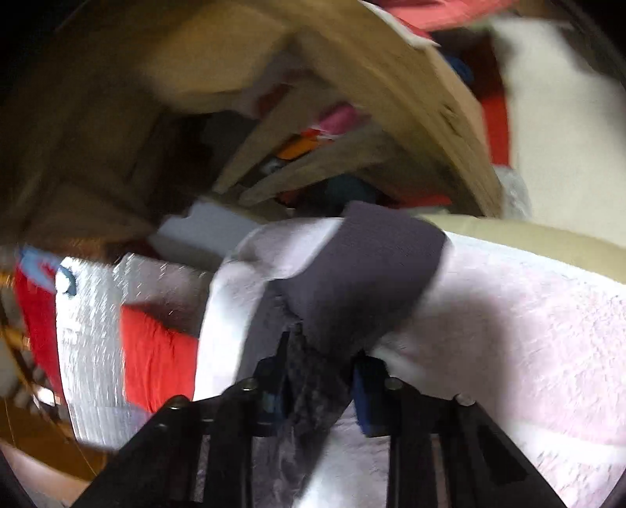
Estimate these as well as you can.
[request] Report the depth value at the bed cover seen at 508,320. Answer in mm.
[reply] 84
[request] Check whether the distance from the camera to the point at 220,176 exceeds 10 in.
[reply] yes
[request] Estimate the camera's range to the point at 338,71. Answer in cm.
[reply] 13.2
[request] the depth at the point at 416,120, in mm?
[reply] 186
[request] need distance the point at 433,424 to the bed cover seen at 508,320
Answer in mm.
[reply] 62
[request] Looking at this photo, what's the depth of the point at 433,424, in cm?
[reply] 6.2
